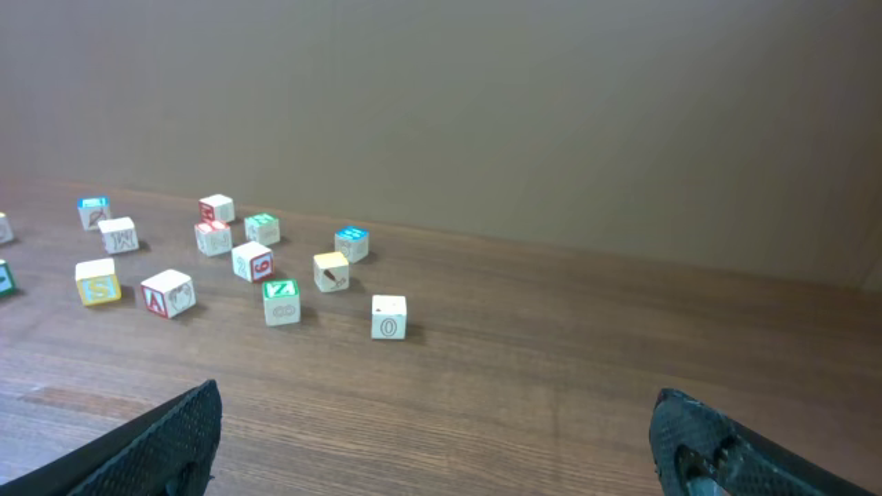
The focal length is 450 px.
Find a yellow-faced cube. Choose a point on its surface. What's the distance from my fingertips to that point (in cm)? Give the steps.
Where the fingertips would meet: at (435, 410), depth ≈ 9.5 cm
Yellow-faced cube: at (97, 273), depth ≈ 40.5 cm
Forward = object depth - fingertip depth = 40.5 - 9.5 = 31.0 cm
Right of the fingertips ≈ -31.1 cm
Down from the fingertips ≈ -1.0 cm
Total distance = sqrt(forward^2 + right^2 + down^2) = sqrt(31.0^2 + (-31.1)^2 + (-1.0)^2) = 43.9 cm
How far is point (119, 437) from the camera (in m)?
0.069
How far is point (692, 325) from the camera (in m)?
0.474
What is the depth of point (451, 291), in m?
0.491
